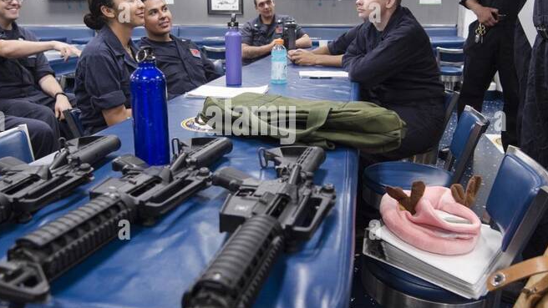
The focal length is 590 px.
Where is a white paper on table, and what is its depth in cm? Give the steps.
Position in the image: (222, 91)
Edges: (185, 94), (268, 88)
Span in pixels = sqrt((268 - 185)^2 + (94 - 88)^2) = 83 px
Actual span: about 24.2 cm
Distance = focal length * actual span / span in pixels = 590 * 24.2 / 83 = 172.0 cm
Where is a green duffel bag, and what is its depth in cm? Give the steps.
Position in the image: (306, 121)
Edges: (200, 113), (403, 130)
Span in pixels = sqrt((403 - 200)^2 + (130 - 113)^2) = 204 px
Actual span: about 41.6 cm
Distance = focal length * actual span / span in pixels = 590 * 41.6 / 204 = 120.3 cm
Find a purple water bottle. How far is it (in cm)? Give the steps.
Position in the image: (233, 55)
Edges: (233, 15), (233, 87)
Span in pixels = 87 - 15 = 72 px
Actual span: about 22.9 cm
Distance = focal length * actual span / span in pixels = 590 * 22.9 / 72 = 187.7 cm
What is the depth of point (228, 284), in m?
0.66
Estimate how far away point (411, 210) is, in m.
1.12
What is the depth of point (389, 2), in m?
2.02
